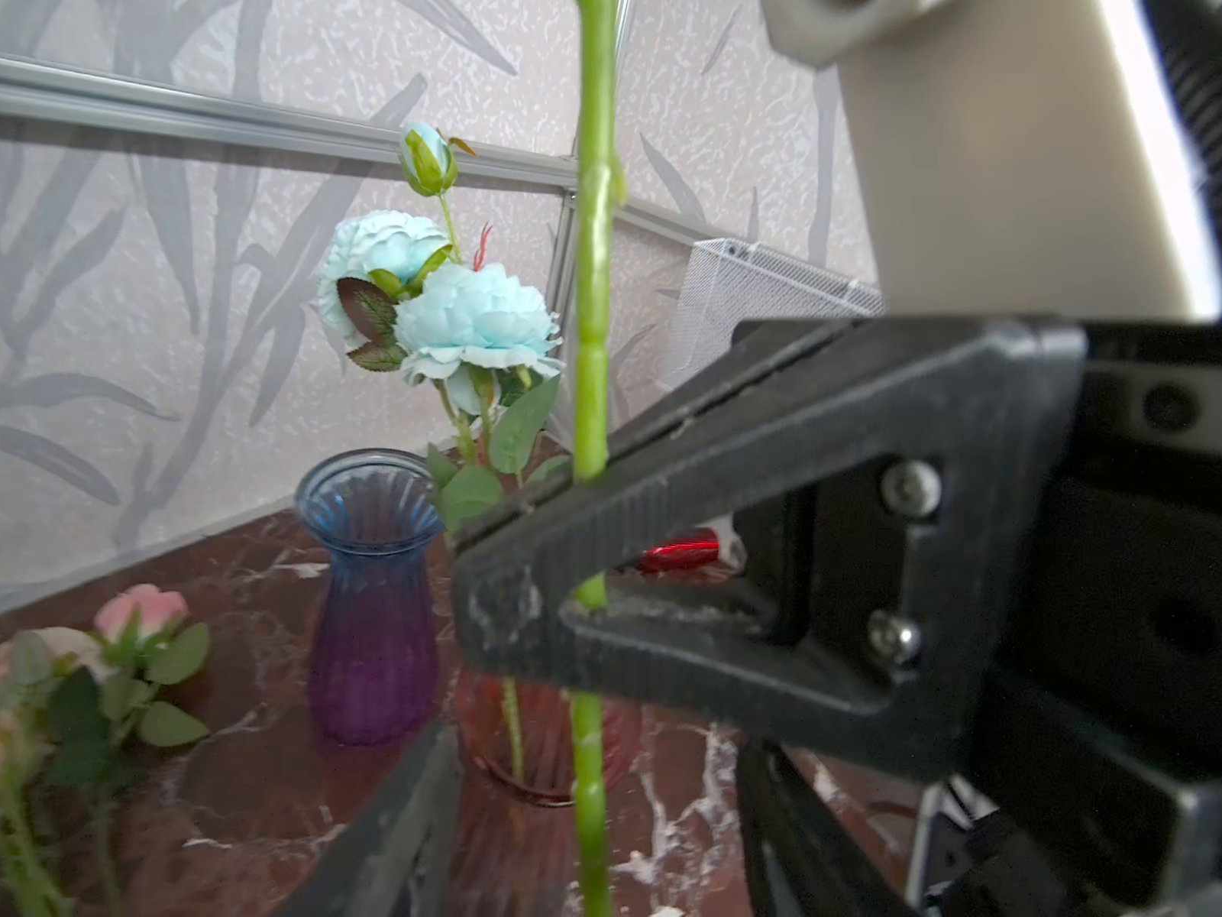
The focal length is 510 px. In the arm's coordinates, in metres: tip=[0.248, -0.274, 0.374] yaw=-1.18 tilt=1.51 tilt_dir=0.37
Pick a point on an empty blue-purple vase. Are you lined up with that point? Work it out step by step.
Empty blue-purple vase: at (372, 601)
Going straight down, the gripper lands at: (590, 754)
Offset right in the image ≈ -0.109 m
Offset up in the image ≈ 0.214 m
Image right, in the arm's axes = (cos(yaw), sin(yaw)) = (cos(-1.18), sin(-1.18)) = (0.381, -0.925)
Image up, in the arm's axes = (-sin(yaw), cos(yaw)) = (0.925, 0.381)
Move = offset right × image right + offset up × image up = -0.109 × (0.381, -0.925) + 0.214 × (0.925, 0.381) = (0.156, 0.182) m
New position = tip + move = (0.248, -0.274) + (0.156, 0.182) = (0.404, -0.092) m
Length of the move = √(0.156² + 0.182²) = 0.240 m
Lined up (within 0.02 m)? 0.240 ≥ 0.02, so no
